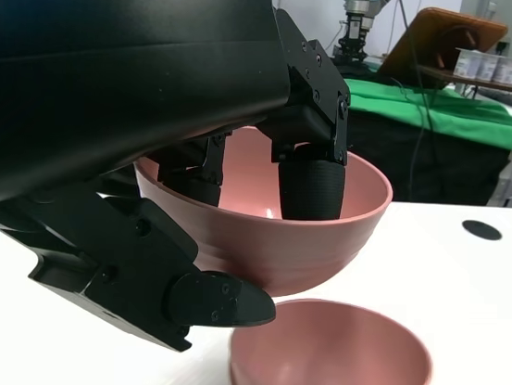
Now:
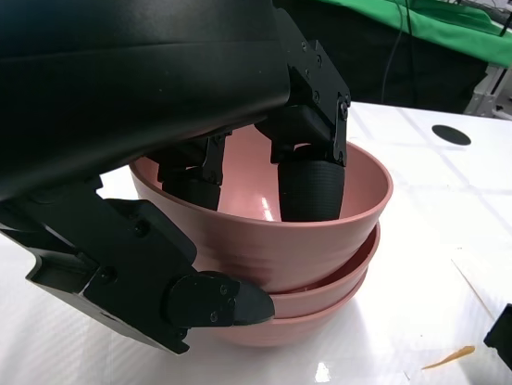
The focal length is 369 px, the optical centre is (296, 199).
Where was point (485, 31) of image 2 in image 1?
[503, 122]
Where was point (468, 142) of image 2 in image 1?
[499, 236]
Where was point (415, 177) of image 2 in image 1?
[450, 277]
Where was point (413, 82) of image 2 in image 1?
[438, 171]
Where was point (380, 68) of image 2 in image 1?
[406, 161]
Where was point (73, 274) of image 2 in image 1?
on the gripper
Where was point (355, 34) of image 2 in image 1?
[380, 134]
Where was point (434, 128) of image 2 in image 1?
[464, 223]
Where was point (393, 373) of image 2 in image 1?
out of view
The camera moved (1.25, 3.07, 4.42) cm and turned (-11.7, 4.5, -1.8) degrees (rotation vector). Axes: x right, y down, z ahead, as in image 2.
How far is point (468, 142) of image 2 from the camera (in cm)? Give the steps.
Same point in image 1: (499, 236)
Lens distortion: small
Corrected for the turn = (499, 236) rotated by (11.7, -4.5, 1.8) degrees = (462, 166)
Shift in y = 166 - 142 = 24 px
Pixels from centre = 166 - 199 = -33 px
Depth = (focal length * move down - pixels from centre * move ahead) / shift = (369 * 3.07 - (-33) * 4.42) / 24 = (1132.83 - (-145.86)) / 24 = 1278.69 / 24 = 53.3 cm
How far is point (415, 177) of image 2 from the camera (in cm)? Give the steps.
Same point in image 1: (450, 277)
Lens distortion: small
Corrected for the turn = (450, 277) rotated by (11.7, -4.5, 1.8) degrees = (413, 203)
Shift in y = 203 - 177 = 26 px
Pixels from centre = 203 - 199 = 4 px
Depth = (focal length * move down - pixels from centre * move ahead) / shift = (369 * 3.07 - 4 * 4.42) / 26 = (1132.83 - 17.68) / 26 = 1115.15 / 26 = 42.9 cm
